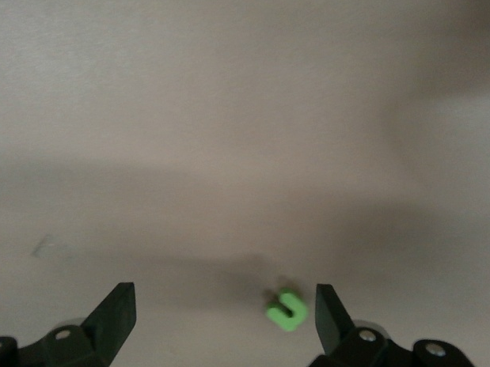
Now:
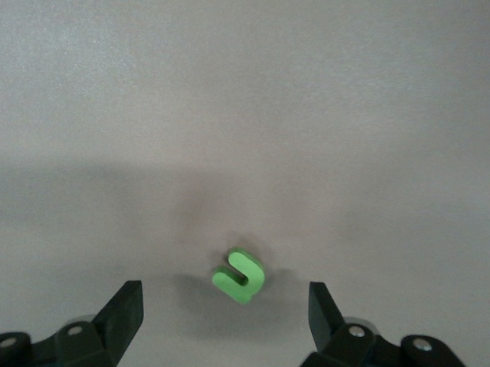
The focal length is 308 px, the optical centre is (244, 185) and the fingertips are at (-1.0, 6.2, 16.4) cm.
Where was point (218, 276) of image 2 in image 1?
[270, 311]
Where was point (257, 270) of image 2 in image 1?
[303, 306]
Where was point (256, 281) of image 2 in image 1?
[302, 314]
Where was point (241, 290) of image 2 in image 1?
[289, 321]
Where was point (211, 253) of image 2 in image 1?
[264, 291]
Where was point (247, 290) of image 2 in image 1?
[293, 320]
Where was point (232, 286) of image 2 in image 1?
[281, 318]
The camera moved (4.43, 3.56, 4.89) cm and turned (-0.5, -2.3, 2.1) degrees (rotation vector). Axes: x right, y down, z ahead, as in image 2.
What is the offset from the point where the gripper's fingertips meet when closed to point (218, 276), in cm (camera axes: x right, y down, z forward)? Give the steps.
Match in image 1: (270, 311)
Lens distortion: small
Without the rotation = (270, 311) rotated by (0.5, 2.3, -2.1) degrees = (287, 307)
Shift in x = 287 − 218 = 69 px
Pixels from centre = 287 − 244 = 43 px
Depth = (focal length × move right − pixels from centre × move ahead) ÷ shift = (308 × 4.43 − 43 × 4.89) ÷ 69 = (1364.44 − 210.27) ÷ 69 = 1154.17 ÷ 69 = 16.7 cm
Right of the camera = (x − centre x) × depth ÷ focal length = (218 − 244) × 16.7 ÷ 308 = -1.4 cm
Down from the camera = (y − centre y) × depth ÷ focal length = (276 − 185) × 16.7 ÷ 308 = 4.9 cm
From the fingertips = (right, down, depth) − fingertips = (-1.4, 4.9, 16.7) − (-1.0, 6.2, 16.4) = (-0.4, -1.3, 0.3) cm
Between the fingers? maybe
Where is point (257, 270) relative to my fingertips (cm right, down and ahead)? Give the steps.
Match in image 1: (303, 306)
Lens distortion: small
Without the rotation = (303, 306) rotated by (0.5, 2.3, -2.1) degrees = (320, 301)
Shift in x = 320 − 257 = 63 px
Pixels from centre = 320 − 244 = 76 px
Depth = (focal length × move right − pixels from centre × move ahead) ÷ shift = (308 × 4.43 − 76 × 4.89) ÷ 63 = (1364.44 − 371.64) ÷ 63 = 992.8 ÷ 63 = 15.8 cm
Right of the camera = (x − centre x) × depth ÷ focal length = (257 − 244) × 15.8 ÷ 308 = 0.7 cm
Down from the camera = (y − centre y) × depth ÷ focal length = (270 − 185) × 15.8 ÷ 308 = 4.4 cm
From the fingertips = (right, down, depth) − fingertips = (0.7, 4.4, 15.8) − (-1.0, 6.2, 16.4) = (1.7, -1.8, -0.6) cm
Between the fingers? no
